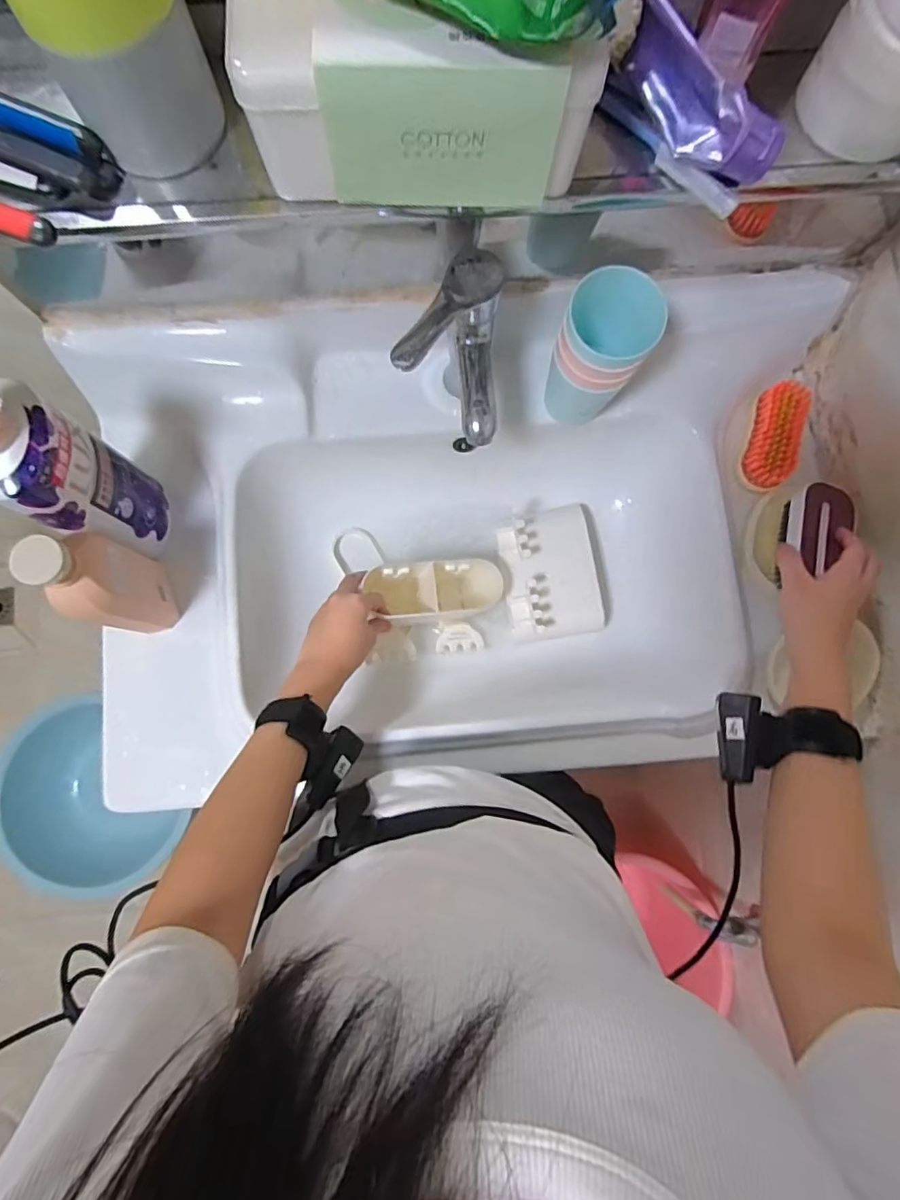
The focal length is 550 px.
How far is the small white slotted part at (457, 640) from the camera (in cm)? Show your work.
Opposite edges: (435, 644), (484, 640)
Physical size across the view: about 5.9 cm
Size in pixels = sqrt((484 - 435)^2 + (644 - 640)^2) = 49 px
Distance = focal length * physical size / size in pixels = 550 * 5.9 / 49 = 66.2 cm
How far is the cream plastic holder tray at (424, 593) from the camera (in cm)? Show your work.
Opposite edges: (362, 591), (505, 582)
Physical size across the view: about 16.8 cm
Size in pixels = sqrt((505 - 362)^2 + (591 - 582)^2) = 143 px
Distance = focal length * physical size / size in pixels = 550 * 16.8 / 143 = 64.6 cm
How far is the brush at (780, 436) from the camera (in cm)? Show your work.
Opposite edges: (792, 379), (762, 492)
Physical size across the view: about 12.7 cm
Size in pixels = sqrt((792 - 762)^2 + (492 - 379)^2) = 117 px
Distance = focal length * physical size / size in pixels = 550 * 12.7 / 117 = 59.7 cm
